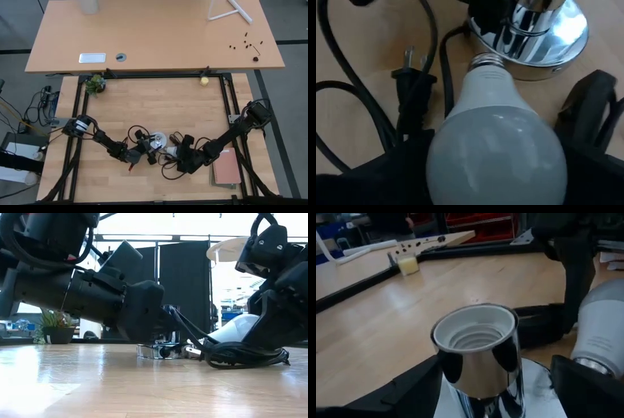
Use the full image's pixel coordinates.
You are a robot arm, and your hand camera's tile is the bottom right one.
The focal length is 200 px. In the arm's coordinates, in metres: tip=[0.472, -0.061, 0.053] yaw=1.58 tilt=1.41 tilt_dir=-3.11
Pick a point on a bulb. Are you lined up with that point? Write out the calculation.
Bulb: pixel (617, 329)
Where the gripper would land if lowered vertically: (496, 363)
Gap right in the image ≈ 0.079 m
Gap up in the image ≈ 0.026 m
Image right, in the arm's axes = (cos(yaw), sin(yaw)) = (cos(1.58), sin(1.58)) = (-0.009, 1.000)
Image up, in the arm's axes = (-sin(yaw), cos(yaw)) = (-1.000, -0.009)
Move = gap right · image right + gap up · image up = 0.079 · (-0.009, 1.000) + 0.026 · (-1.000, -0.009) = (-0.027, 0.079) m
New position = tip + move = (0.472, -0.061) + (-0.027, 0.079) = (0.445, 0.018) m
Length of the move = √((-0.027)² + 0.079²) = 0.083 m
Lined up (within 0.02 m)? 0.083 ≥ 0.02, so no
